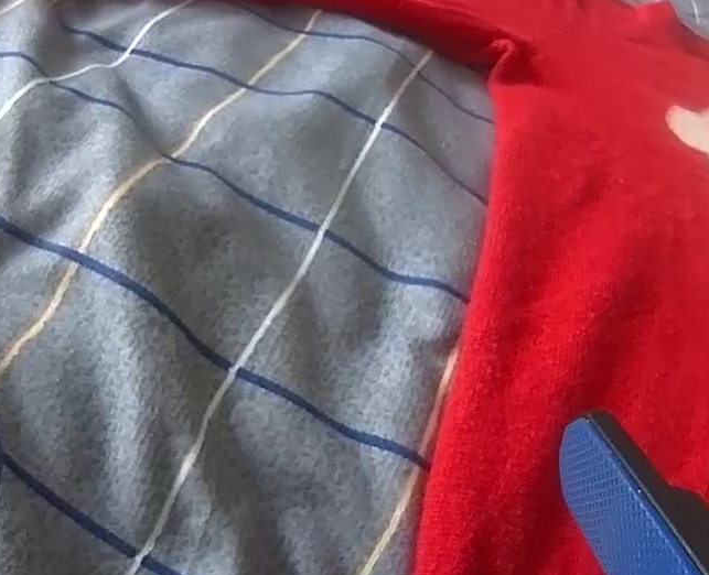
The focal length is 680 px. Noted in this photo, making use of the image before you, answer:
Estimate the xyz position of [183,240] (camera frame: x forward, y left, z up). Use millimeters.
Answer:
(165, 42, 11)

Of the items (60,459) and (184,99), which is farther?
(184,99)

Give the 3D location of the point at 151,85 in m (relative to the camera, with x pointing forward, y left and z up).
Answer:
(0.211, 0.067, 0.067)

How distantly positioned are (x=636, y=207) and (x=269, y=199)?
134 mm

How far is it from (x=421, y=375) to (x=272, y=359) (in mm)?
37

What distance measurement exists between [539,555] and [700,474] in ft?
0.178

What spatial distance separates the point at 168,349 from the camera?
148 mm

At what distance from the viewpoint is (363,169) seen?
0.205 meters

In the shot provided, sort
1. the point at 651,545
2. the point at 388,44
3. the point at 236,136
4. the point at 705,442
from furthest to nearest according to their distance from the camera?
the point at 388,44 → the point at 236,136 → the point at 705,442 → the point at 651,545

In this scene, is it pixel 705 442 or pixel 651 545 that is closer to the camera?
pixel 651 545

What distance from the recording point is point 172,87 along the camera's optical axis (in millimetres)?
211

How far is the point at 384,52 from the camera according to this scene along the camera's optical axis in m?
0.243

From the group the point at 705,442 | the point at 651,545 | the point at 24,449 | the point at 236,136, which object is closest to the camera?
the point at 651,545

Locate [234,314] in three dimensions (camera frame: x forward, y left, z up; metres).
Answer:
(0.161, 0.028, -0.007)

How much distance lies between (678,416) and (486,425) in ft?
0.201

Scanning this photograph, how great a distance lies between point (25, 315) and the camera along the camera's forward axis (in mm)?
141

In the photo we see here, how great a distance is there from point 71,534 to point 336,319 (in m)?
0.082

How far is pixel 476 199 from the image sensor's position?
8.47 inches

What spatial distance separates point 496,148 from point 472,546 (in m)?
0.143

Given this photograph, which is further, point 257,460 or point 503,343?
point 503,343

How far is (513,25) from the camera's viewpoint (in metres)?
0.315

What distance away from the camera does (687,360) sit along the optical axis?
0.612 feet

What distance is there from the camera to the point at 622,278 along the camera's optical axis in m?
0.199
